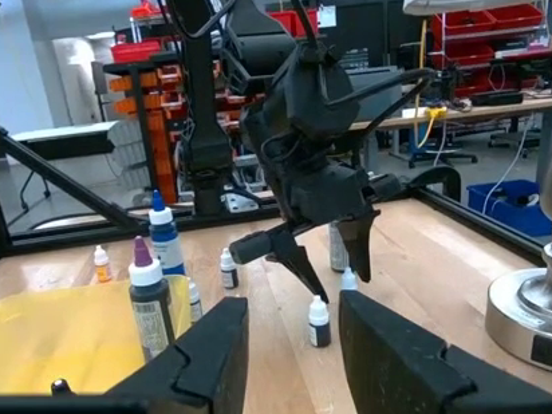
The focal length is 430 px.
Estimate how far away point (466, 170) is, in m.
3.474
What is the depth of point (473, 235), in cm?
59.2
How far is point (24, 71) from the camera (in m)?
4.109
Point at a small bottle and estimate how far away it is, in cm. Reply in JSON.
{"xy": [320, 318], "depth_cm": 39.3}
